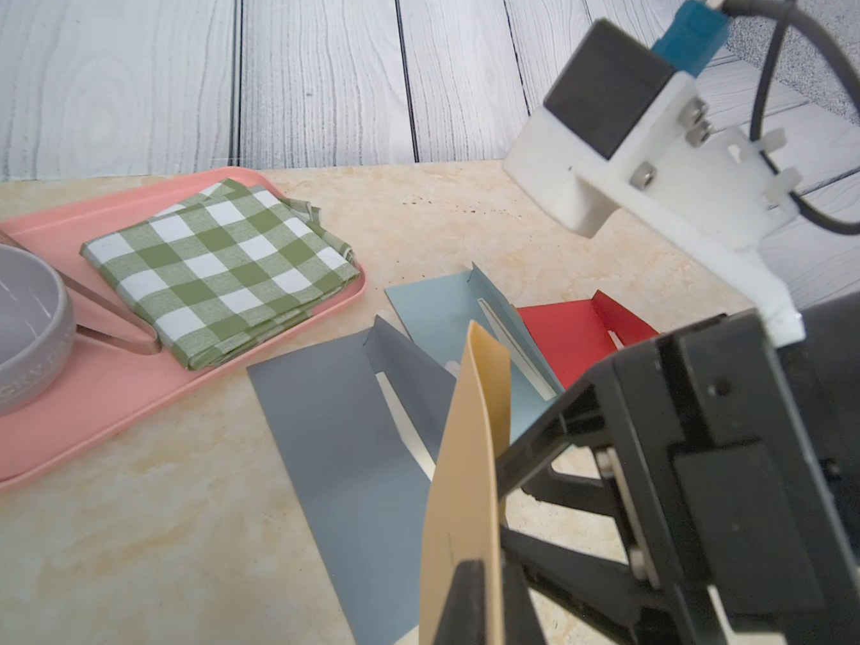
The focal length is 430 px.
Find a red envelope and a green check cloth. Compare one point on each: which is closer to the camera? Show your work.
Red envelope: at (569, 326), depth ≈ 47.6 cm
Green check cloth: at (223, 270), depth ≈ 37.0 cm
Comparison: 37.0 < 47.6
Answer: green check cloth
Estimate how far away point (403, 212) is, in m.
0.523
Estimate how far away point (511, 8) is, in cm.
56.5
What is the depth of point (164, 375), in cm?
30.9
